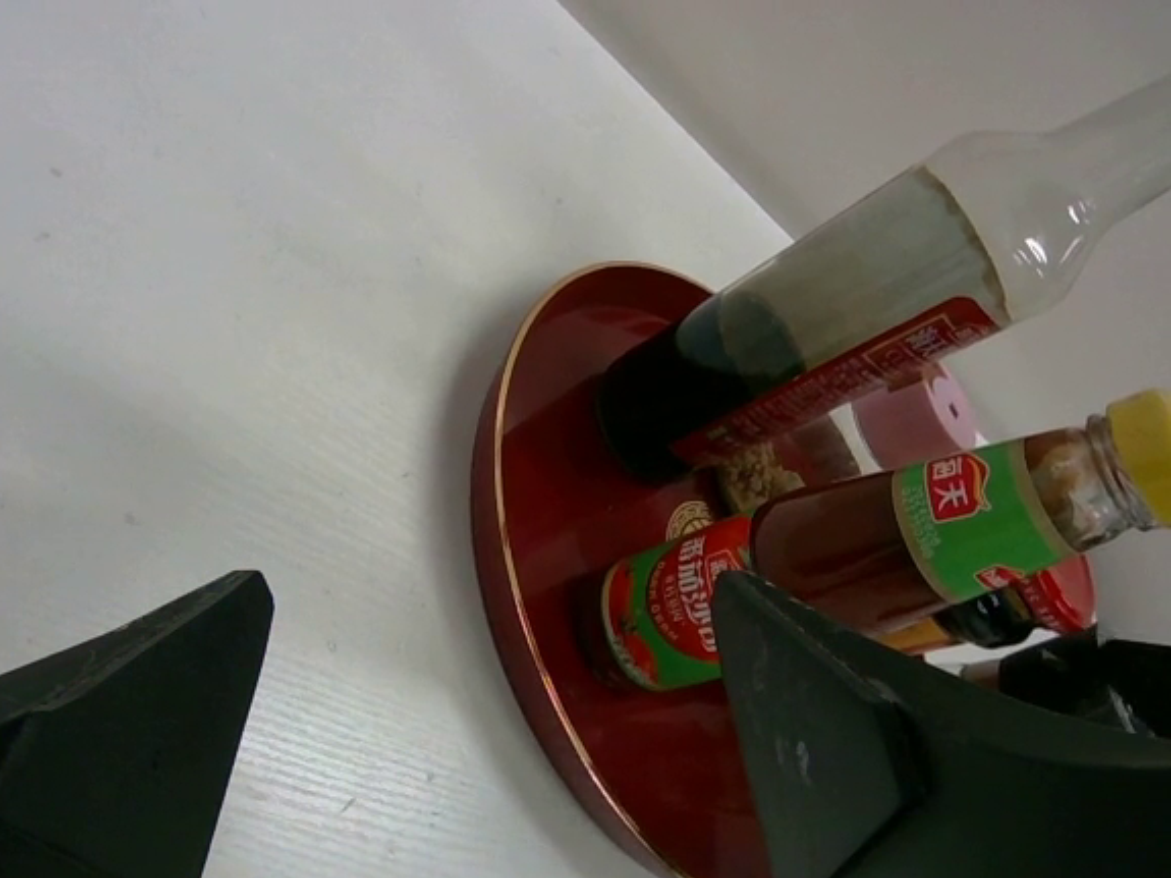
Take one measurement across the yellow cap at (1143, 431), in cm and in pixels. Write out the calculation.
True size ≈ 2.6 cm
Endpoints: (1143, 392), (1143, 500)
Apparent size = 500 − 392 = 108 px
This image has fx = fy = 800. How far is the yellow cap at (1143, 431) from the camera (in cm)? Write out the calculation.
Distance from the camera = focal length × true size / apparent size = 800 × 2.6 / 108 = 19.3 cm
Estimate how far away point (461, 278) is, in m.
0.337
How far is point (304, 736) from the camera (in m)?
0.224
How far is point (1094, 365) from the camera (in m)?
0.678
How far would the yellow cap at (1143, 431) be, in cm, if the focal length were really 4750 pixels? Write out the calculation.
Distance from the camera = focal length × true size / apparent size = 4750 × 2.6 / 108 = 114.4 cm
